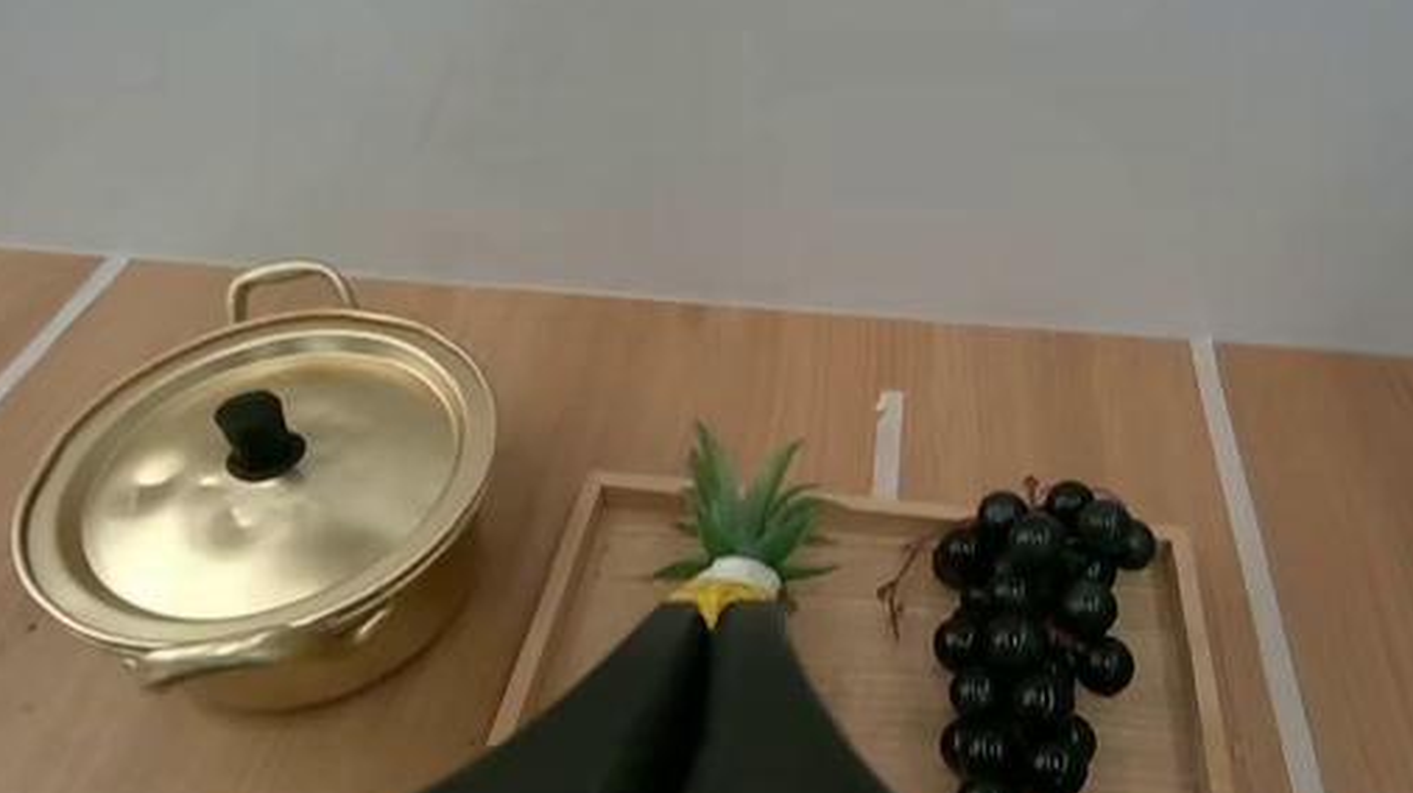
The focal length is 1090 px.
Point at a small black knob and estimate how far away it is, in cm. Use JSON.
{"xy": [252, 420], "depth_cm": 39.2}
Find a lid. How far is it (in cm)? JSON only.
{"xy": [277, 476], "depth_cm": 40.2}
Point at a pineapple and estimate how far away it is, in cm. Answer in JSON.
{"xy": [755, 526], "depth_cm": 41.6}
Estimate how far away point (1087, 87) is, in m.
0.50
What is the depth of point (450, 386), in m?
0.45
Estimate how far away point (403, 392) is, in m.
0.45
